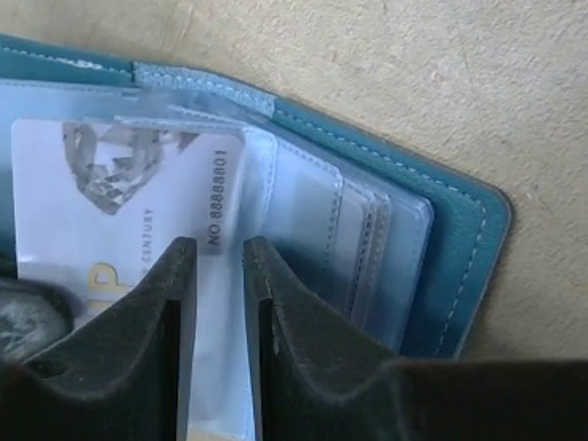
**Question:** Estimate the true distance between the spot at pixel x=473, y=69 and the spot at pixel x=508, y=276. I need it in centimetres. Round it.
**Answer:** 4

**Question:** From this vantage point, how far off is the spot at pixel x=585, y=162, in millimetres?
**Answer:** 107

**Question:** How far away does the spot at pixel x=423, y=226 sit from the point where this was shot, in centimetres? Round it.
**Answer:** 13

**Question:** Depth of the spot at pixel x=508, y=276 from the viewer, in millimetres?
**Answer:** 123

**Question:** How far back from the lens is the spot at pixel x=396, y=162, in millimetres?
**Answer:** 129

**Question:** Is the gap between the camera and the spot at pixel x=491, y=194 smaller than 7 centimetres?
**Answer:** no

